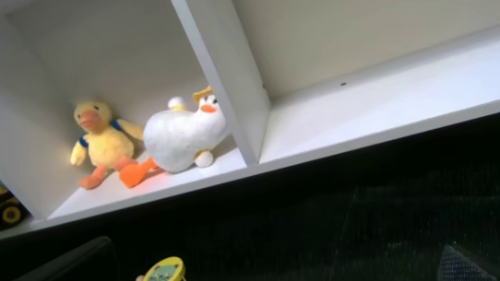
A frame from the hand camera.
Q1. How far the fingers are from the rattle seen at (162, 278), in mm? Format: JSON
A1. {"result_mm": 286}

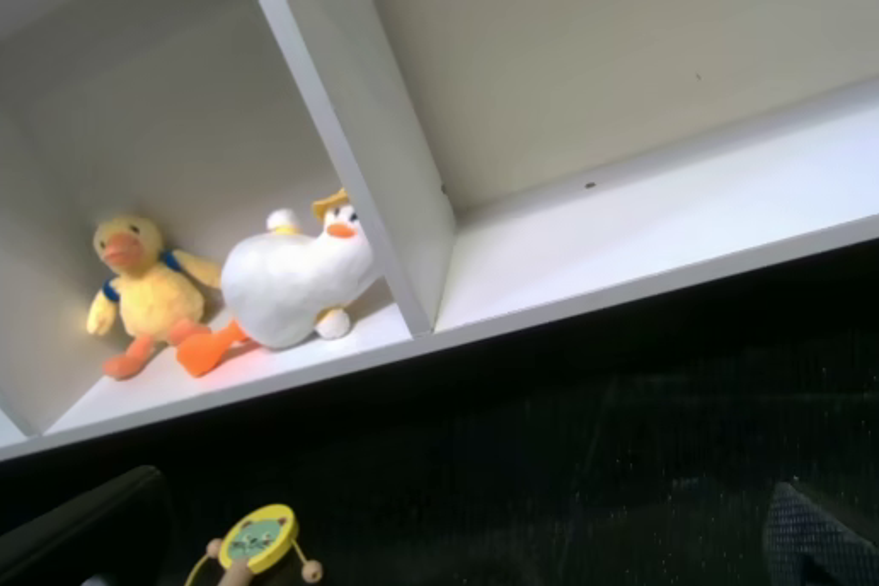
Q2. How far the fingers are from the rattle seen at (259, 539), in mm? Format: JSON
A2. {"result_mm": 287}

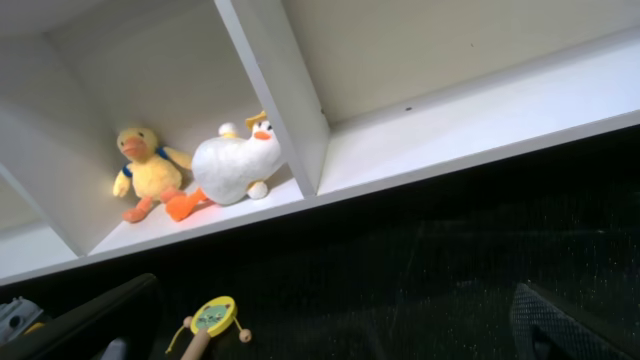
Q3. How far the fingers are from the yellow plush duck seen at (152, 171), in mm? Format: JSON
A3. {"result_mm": 418}

